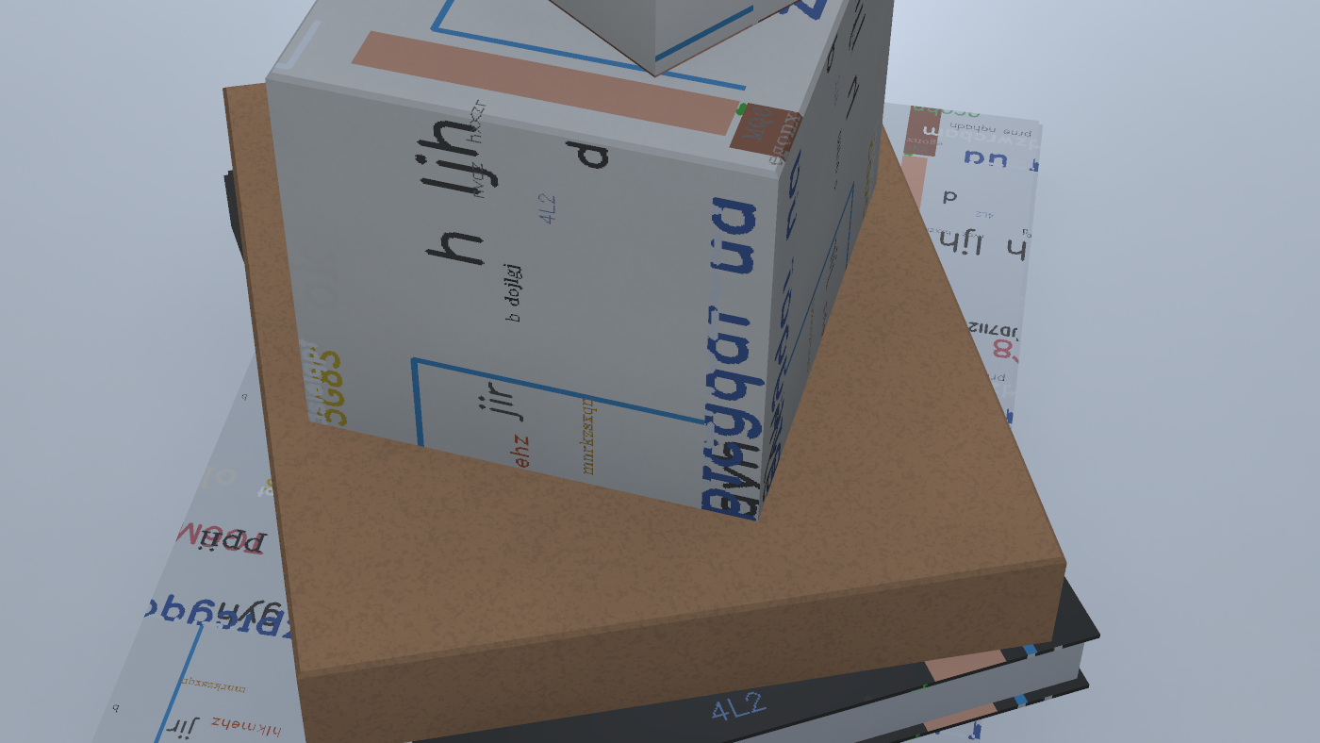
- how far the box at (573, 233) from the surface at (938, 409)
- around 8.8cm
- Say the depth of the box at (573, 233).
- around 38.3cm
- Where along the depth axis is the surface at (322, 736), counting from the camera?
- around 40.6cm
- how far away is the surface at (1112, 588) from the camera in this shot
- around 47.7cm
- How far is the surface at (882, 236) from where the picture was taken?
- around 47.0cm
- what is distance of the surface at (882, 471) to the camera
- around 42.7cm
